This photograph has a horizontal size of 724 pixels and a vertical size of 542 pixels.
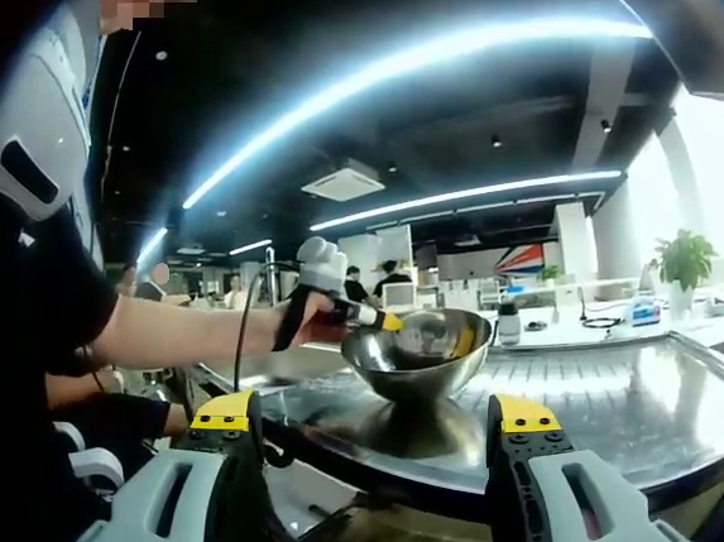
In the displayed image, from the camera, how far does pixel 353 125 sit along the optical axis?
262.1 cm

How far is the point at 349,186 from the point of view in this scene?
3.776 metres

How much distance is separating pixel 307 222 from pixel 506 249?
4.082 meters

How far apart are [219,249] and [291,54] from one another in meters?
4.962

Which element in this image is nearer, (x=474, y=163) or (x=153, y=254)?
(x=474, y=163)

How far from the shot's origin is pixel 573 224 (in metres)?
4.317

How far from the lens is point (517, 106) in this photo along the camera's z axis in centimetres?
215.9

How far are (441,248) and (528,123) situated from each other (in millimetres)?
3222

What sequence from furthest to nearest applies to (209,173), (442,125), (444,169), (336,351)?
(444,169) > (209,173) > (442,125) > (336,351)

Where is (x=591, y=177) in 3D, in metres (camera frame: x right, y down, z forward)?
(4.062, -1.656, 3.232)

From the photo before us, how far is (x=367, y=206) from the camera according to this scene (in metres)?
4.755

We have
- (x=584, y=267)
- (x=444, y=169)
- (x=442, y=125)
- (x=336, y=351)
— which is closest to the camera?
(x=336, y=351)

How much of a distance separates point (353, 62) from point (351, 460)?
2446mm

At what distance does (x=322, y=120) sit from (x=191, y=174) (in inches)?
79.95

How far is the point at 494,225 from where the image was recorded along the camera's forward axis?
5.029 metres

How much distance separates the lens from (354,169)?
132.31 inches

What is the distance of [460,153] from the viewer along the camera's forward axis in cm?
317.3

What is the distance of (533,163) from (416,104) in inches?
90.21

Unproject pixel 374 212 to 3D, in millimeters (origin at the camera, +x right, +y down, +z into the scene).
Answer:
(228, -1062, 4822)

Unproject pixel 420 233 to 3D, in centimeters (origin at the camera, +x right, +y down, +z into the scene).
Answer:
(118.2, -77.2, 534.1)

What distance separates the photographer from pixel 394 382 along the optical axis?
0.276 meters

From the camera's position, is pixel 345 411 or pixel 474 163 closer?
pixel 345 411

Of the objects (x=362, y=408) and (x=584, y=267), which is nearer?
(x=362, y=408)
